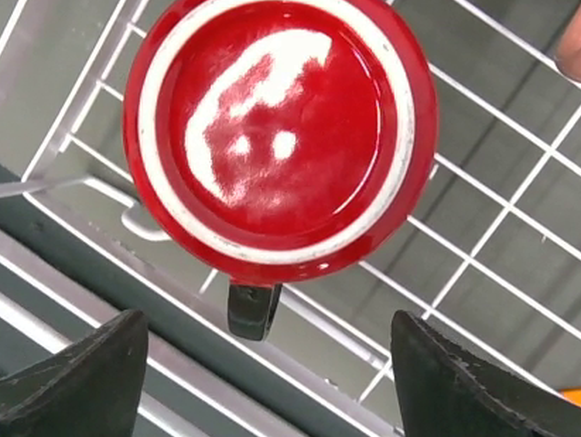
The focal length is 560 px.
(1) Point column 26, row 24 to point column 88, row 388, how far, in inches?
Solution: 4.8 inches.
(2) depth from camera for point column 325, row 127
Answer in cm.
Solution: 15.0 centimetres.
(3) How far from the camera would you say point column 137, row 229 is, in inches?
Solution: 10.9 inches.
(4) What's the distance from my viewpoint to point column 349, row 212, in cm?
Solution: 15.3 centimetres.
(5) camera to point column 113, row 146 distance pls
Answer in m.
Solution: 0.276 metres.
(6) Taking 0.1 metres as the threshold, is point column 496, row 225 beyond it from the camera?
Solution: Yes.
